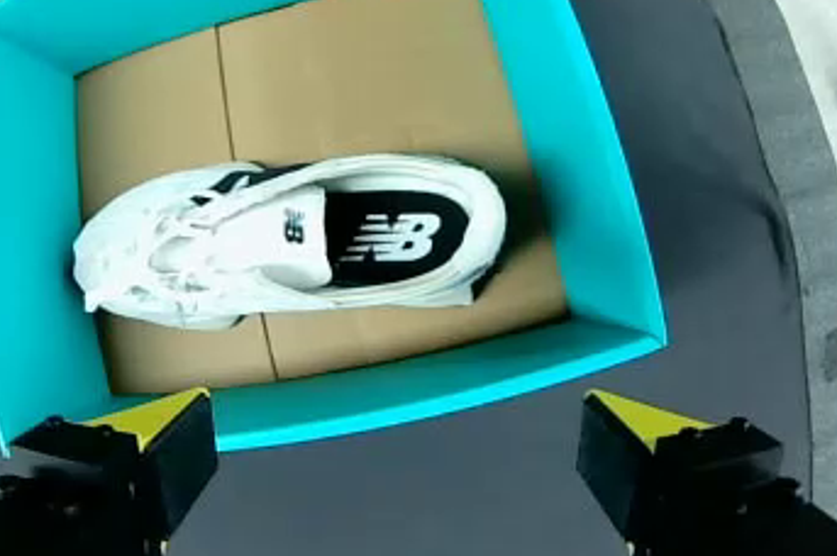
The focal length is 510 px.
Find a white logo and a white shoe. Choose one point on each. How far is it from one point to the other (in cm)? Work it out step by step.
White logo: pixel (401, 240), depth ≈ 30.6 cm
White shoe: pixel (215, 245), depth ≈ 26.9 cm
Gap across the image ≈ 10.2 cm
Depth gap = 30.6 - 26.9 = 3.7 cm
Distance = sqrt(gap across the image^2 + depth gap^2) = sqrt(10.2^2 + 3.7^2) = 10.9 cm
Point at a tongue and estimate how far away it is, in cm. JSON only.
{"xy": [276, 240], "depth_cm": 26.3}
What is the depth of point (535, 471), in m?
0.334
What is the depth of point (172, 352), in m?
0.349
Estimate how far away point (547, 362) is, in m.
0.225
